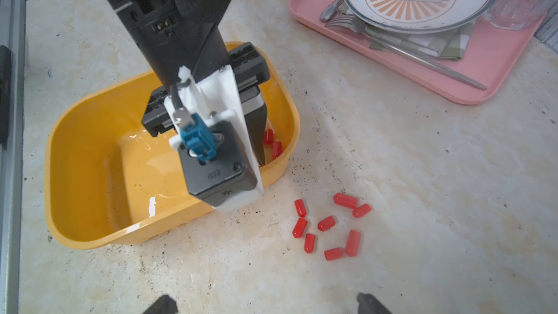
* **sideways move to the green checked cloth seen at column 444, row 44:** 225 mm to the right.
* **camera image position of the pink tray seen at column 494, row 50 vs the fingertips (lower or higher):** Higher.
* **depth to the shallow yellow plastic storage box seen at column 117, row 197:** 264 mm.
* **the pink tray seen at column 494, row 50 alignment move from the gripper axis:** 296 mm to the right and 92 mm up.
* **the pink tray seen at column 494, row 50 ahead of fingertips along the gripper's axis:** 265 mm.
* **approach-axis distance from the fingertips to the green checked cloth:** 259 mm.
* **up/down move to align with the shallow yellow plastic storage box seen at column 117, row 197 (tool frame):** 56 mm down.
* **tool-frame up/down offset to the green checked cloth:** 98 mm up.
